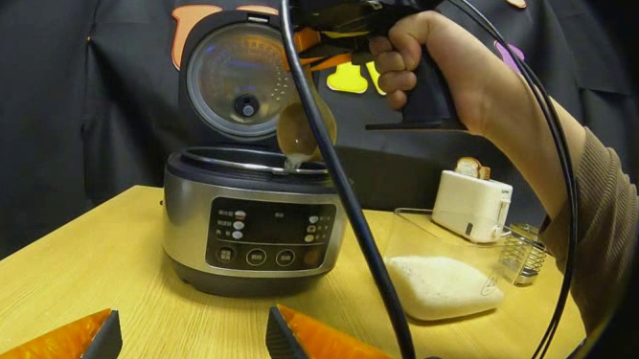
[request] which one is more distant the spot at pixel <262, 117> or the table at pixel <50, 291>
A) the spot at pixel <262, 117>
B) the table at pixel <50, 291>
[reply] A
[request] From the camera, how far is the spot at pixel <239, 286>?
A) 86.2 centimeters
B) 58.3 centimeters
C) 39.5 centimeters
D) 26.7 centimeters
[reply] D
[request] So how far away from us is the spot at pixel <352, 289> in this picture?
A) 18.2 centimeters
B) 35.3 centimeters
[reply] B
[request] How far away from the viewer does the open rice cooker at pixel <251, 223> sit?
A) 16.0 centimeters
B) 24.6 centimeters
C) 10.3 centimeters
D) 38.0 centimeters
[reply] B
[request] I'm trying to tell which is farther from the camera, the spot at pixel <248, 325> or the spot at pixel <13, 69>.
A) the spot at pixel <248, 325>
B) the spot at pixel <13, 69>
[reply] B
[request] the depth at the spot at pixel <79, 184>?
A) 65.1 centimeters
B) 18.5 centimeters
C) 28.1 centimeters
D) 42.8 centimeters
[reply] A
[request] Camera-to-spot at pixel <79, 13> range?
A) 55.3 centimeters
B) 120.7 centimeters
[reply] A
